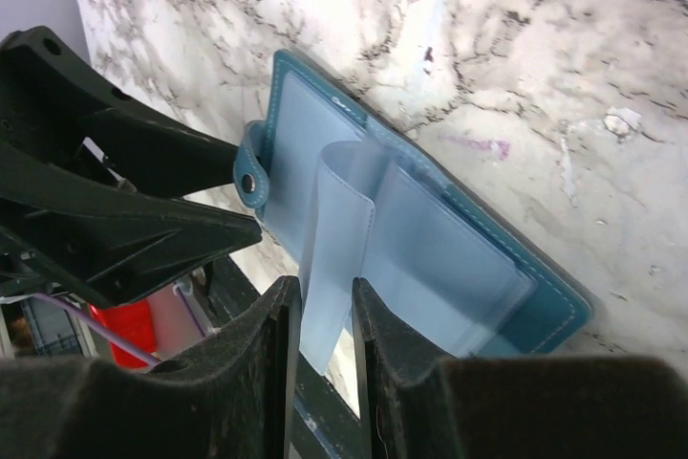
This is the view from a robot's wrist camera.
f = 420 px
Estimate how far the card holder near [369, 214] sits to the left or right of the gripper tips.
right by 0.6 inches
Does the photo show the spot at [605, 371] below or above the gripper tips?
below
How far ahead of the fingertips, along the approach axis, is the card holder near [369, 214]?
0.5 inches
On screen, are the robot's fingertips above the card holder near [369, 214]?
no
